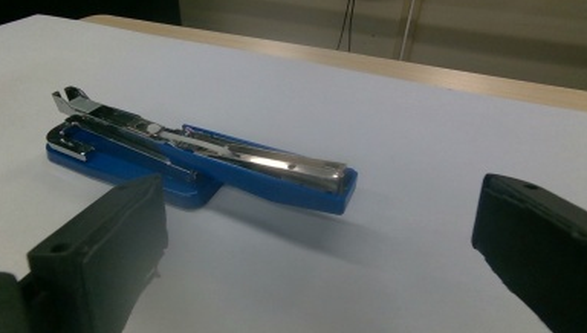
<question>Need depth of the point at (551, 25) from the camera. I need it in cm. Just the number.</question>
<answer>115.7</answer>
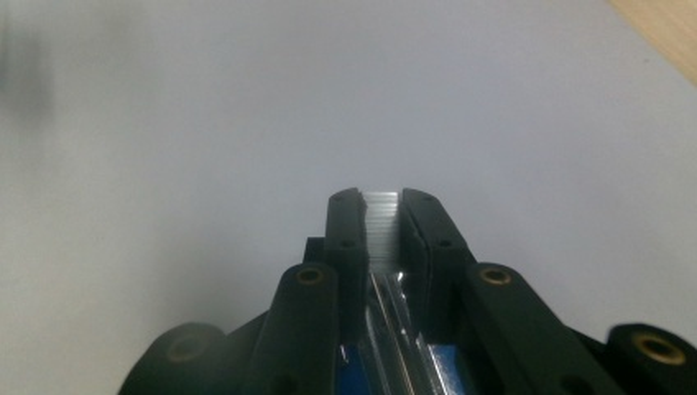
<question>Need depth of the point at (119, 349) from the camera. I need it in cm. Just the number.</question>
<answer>15.2</answer>
